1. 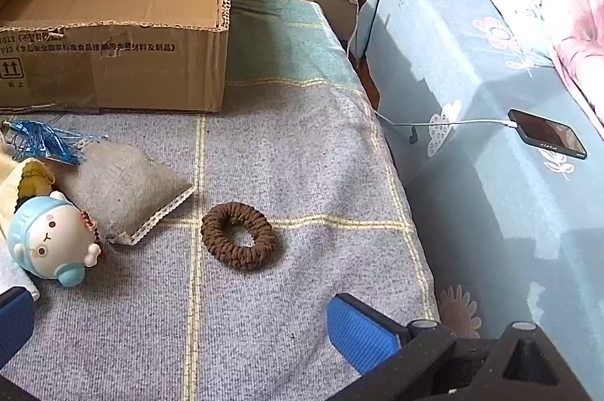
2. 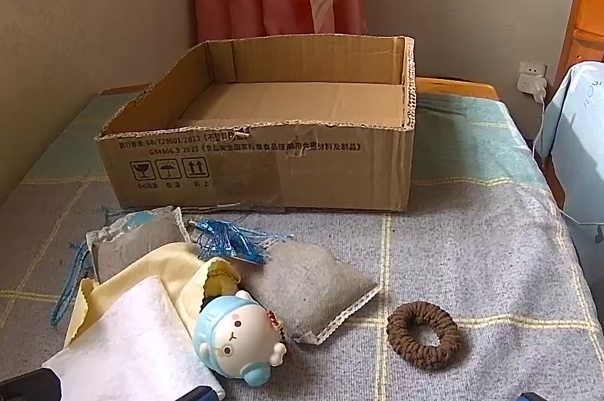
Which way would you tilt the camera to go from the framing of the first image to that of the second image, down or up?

Up

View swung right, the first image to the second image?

No

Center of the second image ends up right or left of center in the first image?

Left

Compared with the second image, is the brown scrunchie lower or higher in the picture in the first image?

Higher

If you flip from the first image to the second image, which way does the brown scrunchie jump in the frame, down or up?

Down

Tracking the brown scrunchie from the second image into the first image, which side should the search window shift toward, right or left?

Left

